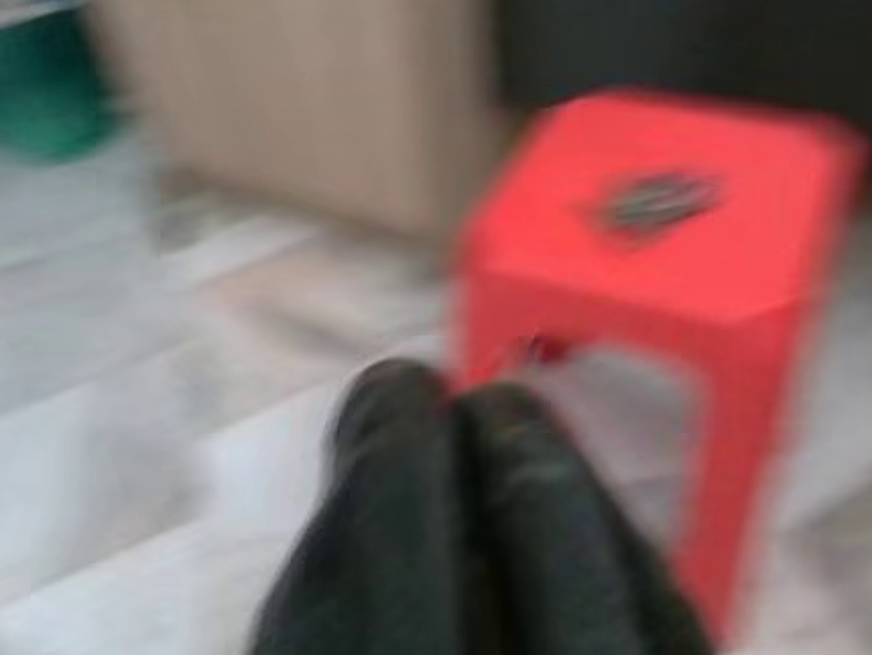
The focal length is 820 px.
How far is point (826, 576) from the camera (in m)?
0.900
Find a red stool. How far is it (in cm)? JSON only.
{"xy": [667, 226], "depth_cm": 64.7}
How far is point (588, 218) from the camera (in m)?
0.670
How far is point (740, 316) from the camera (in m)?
0.575
